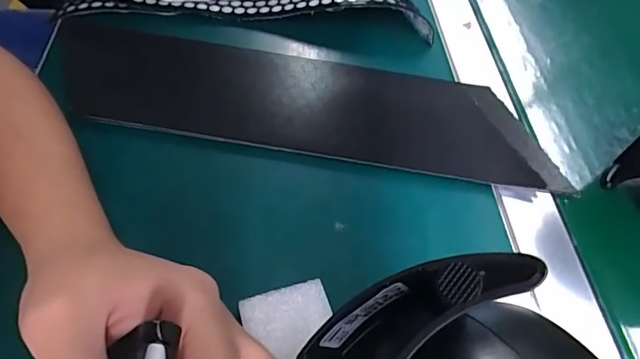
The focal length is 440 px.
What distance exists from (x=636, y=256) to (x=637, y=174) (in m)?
0.06

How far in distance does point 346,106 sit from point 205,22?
15.7 cm

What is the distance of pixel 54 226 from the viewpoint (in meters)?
0.19

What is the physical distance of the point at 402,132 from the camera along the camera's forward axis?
353 mm

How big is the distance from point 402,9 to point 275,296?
11.38 inches

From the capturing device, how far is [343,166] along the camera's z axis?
1.048 ft

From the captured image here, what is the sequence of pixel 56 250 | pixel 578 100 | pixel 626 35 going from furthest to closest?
pixel 626 35 → pixel 578 100 → pixel 56 250

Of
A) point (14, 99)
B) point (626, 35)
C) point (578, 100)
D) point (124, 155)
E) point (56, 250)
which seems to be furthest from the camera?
point (626, 35)

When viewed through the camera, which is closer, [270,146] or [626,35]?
[270,146]

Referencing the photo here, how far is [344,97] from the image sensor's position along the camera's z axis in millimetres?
350

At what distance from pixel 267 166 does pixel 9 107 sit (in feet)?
0.52

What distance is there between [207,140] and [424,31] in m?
0.23

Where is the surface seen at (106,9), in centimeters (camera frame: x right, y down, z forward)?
(-19.1, -15.2, 38.2)

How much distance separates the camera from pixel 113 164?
0.31 meters

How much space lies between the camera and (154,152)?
0.31m

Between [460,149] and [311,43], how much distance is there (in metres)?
0.16

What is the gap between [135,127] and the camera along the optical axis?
0.32 m

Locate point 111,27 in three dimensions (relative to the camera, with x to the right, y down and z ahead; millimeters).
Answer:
(-184, -135, 379)

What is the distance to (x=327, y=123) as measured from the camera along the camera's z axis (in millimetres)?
337

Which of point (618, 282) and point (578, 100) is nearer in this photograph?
point (618, 282)

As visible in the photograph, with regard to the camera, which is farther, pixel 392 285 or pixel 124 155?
pixel 124 155

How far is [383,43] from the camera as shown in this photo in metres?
0.40

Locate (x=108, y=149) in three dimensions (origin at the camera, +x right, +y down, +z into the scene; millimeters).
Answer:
(-150, -22, 306)
